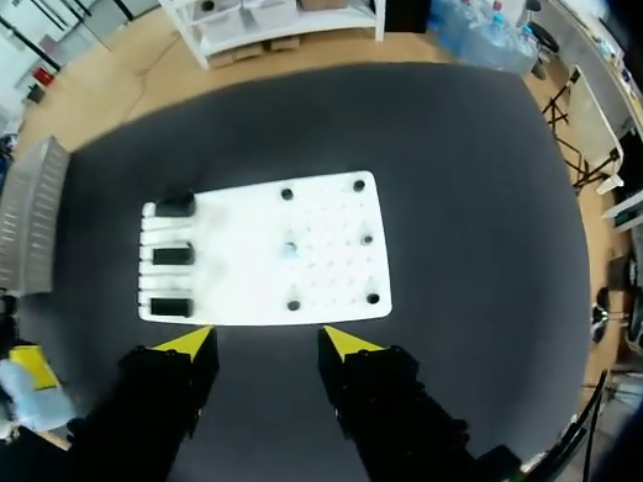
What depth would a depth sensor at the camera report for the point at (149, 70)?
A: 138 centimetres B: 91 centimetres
A
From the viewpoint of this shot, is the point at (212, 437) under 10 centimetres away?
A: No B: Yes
A
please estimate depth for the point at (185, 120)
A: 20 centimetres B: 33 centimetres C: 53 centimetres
B
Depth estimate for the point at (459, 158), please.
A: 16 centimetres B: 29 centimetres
B
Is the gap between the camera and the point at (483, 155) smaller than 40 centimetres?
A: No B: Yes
B
